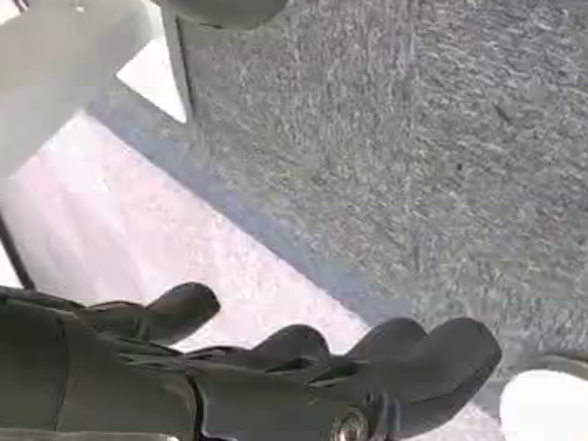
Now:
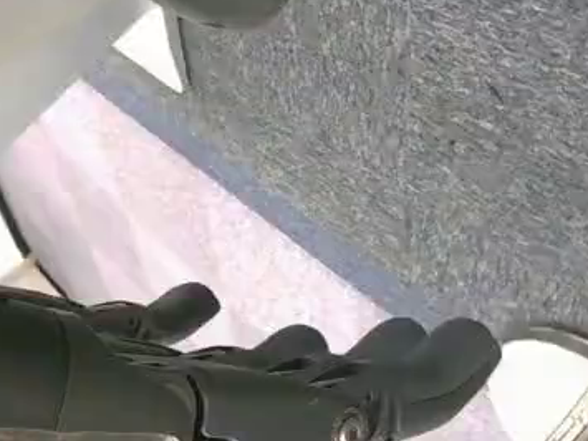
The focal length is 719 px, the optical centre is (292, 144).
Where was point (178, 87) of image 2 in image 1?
[181, 117]
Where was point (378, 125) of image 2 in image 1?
[384, 150]
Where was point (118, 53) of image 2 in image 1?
[121, 84]
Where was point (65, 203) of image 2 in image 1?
[69, 238]
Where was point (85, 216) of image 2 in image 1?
[89, 251]
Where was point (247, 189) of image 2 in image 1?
[252, 220]
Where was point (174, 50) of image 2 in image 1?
[178, 80]
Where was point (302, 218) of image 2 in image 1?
[307, 248]
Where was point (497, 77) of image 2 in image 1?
[504, 98]
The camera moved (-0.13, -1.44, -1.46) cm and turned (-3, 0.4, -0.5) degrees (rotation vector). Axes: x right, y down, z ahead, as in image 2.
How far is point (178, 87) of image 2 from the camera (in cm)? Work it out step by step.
In image 1: (181, 117)
Lens distortion: small
Corrected for the turn = (181, 117) rotated by (3, -0.4, 0.5) degrees = (176, 78)
Disparity in y = 78 − 87 = -9 px, too small to triangulate
Estimated depth ≈ 138.3 cm
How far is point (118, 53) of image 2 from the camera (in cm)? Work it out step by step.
In image 1: (121, 84)
Lens distortion: small
Corrected for the turn = (121, 84) rotated by (3, -0.4, 0.5) degrees = (115, 44)
Disparity in y = 44 − 53 = -9 px, too small to triangulate
Estimated depth ≈ 154.7 cm
